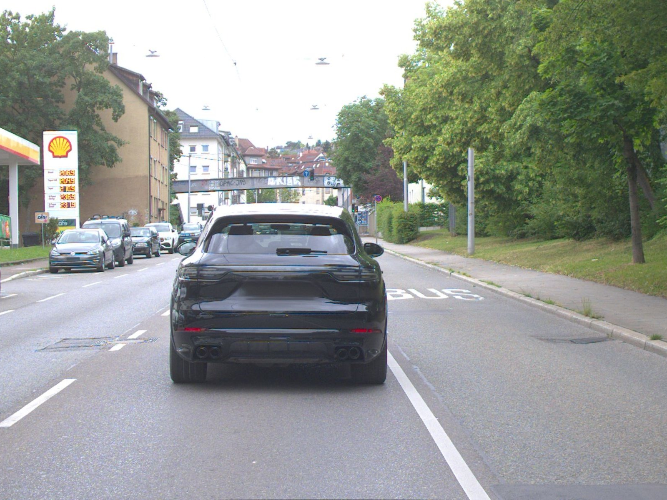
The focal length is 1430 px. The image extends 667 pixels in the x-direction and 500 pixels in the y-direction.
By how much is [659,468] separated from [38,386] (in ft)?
20.6

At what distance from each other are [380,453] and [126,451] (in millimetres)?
1679

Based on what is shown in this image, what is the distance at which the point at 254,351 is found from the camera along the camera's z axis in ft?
39.1

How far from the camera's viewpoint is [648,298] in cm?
2431

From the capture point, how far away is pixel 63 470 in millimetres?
8660

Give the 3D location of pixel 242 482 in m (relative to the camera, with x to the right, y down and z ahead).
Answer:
(-0.53, 1.35, 8.35)

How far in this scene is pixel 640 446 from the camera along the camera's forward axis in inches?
388

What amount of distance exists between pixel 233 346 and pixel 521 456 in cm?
322

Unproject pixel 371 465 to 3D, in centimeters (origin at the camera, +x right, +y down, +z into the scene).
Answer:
(24, 135, 901)

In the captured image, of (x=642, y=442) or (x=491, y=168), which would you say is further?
(x=491, y=168)

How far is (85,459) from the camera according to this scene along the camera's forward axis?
9067 mm

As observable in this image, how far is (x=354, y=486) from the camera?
27.1ft

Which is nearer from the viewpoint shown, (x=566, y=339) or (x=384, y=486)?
(x=384, y=486)

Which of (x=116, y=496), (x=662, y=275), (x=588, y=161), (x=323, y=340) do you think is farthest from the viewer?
(x=588, y=161)

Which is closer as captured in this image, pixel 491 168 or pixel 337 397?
pixel 337 397

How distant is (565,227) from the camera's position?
173ft

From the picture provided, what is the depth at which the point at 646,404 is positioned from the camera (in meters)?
12.0

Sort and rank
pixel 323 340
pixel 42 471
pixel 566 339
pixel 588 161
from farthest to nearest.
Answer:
pixel 588 161 → pixel 566 339 → pixel 323 340 → pixel 42 471

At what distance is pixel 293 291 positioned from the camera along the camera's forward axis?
11.9 metres

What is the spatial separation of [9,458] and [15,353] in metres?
7.82

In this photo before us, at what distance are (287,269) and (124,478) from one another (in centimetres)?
380

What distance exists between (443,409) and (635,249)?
88.5 ft

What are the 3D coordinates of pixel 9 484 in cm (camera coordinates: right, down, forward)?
(-187, 135, 824)
